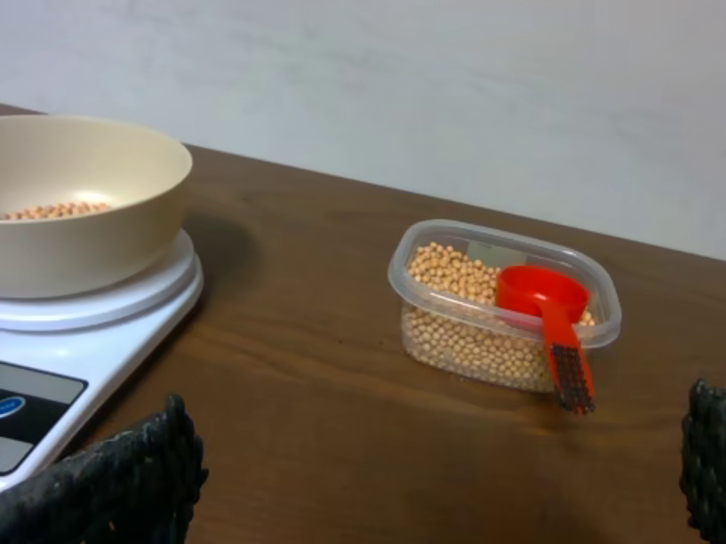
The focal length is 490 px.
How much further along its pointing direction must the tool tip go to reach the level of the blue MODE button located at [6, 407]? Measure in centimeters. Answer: Approx. 12.1 centimetres.
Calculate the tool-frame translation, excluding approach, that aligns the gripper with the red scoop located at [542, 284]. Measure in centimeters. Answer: 8.0 centimetres right, 9.0 centimetres down.
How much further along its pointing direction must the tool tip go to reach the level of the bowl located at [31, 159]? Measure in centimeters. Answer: Approx. 27.5 centimetres.
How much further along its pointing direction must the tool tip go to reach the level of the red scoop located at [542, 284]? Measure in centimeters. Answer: Approx. 25.4 centimetres.
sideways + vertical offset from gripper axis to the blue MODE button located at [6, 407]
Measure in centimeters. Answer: 21.5 centimetres left, 9.4 centimetres down.
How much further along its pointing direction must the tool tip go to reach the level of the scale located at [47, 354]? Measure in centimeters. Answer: Approx. 15.6 centimetres.
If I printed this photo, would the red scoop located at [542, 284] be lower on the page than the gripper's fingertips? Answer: No.
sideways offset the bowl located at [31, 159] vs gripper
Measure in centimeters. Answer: 28.8 centimetres left.
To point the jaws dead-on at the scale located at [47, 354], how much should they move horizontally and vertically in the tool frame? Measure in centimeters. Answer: 21.7 centimetres left, 8.6 centimetres down.
